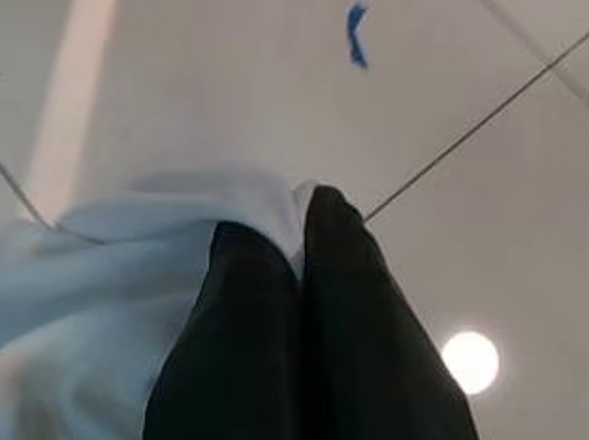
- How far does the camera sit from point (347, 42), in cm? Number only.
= 89.9
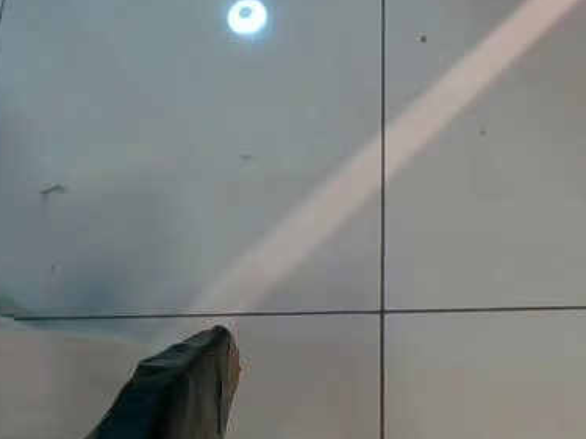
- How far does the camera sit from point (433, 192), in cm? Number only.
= 73.7
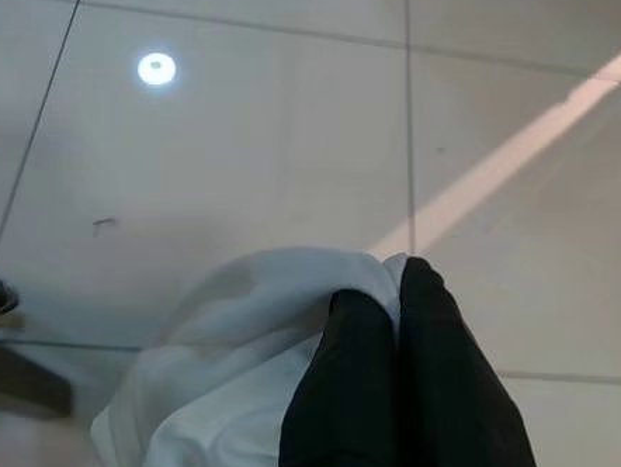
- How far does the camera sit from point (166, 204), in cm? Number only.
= 81.4
